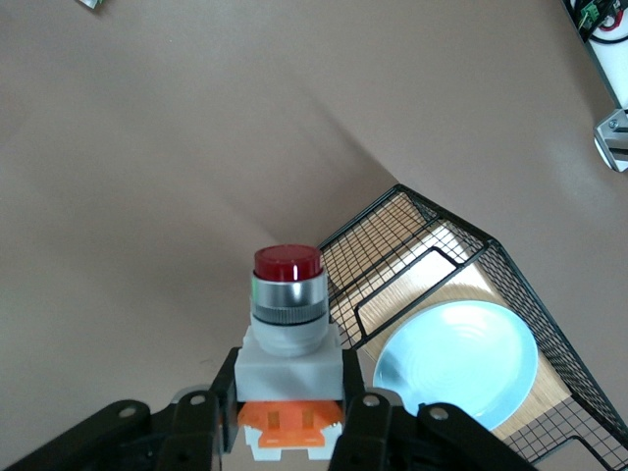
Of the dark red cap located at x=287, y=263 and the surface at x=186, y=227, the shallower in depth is the dark red cap located at x=287, y=263.
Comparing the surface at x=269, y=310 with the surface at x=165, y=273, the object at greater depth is the surface at x=165, y=273.
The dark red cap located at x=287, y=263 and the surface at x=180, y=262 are 44.1 cm apart.
